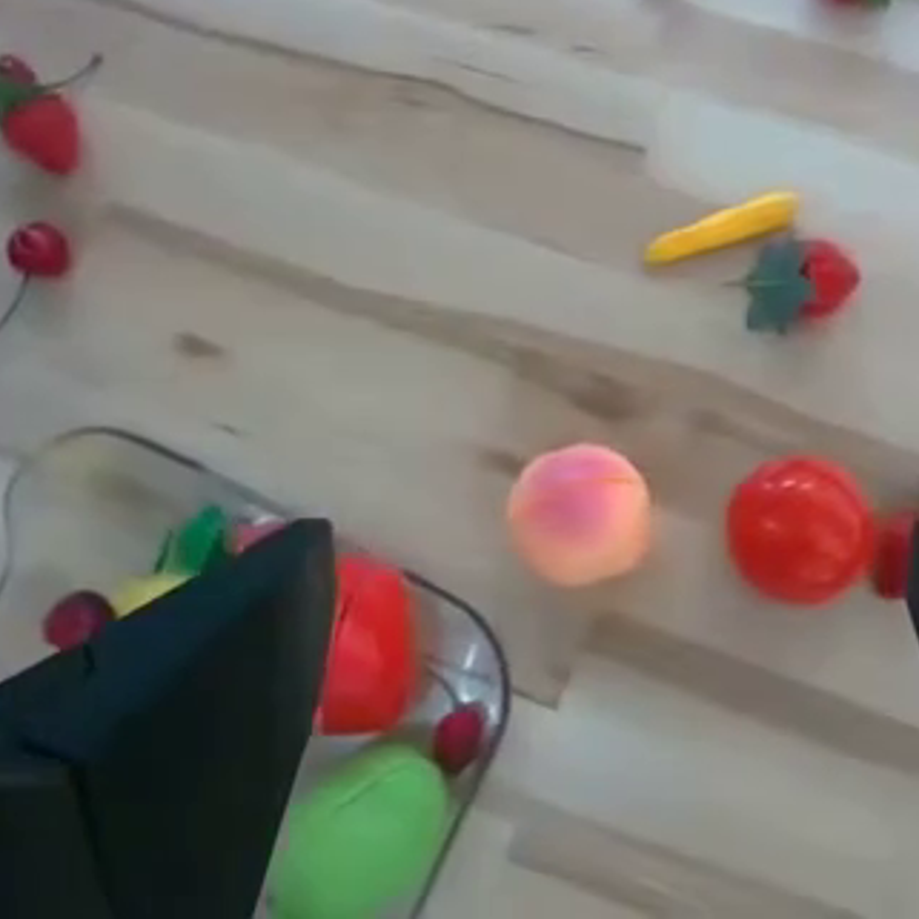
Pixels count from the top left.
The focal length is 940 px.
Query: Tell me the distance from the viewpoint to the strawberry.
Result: In this image, the depth of the strawberry is roughly 0.359 metres.
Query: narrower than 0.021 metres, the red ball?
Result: no
